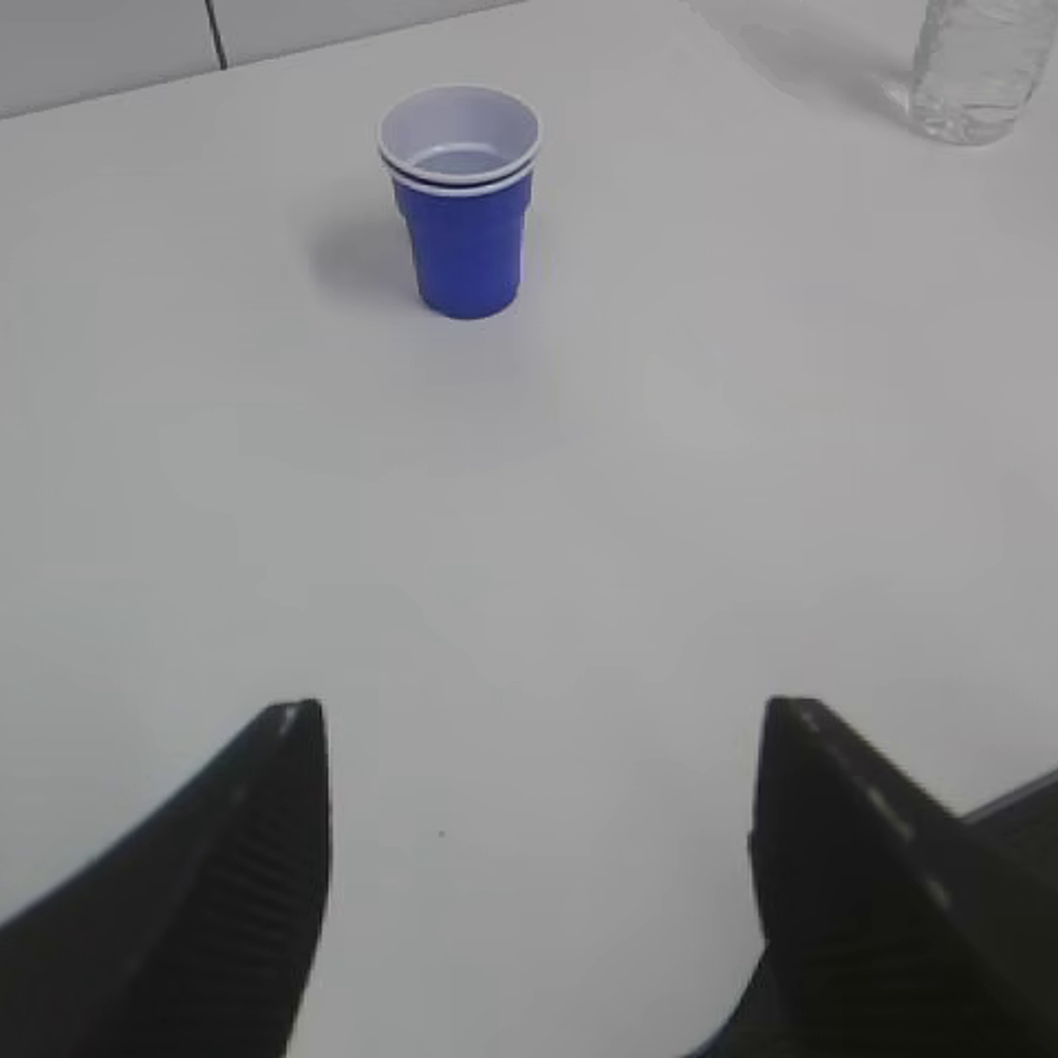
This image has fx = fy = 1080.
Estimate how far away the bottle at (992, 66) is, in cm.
56.6
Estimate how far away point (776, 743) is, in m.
0.109
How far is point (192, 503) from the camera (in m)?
0.457
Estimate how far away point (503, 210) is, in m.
0.481
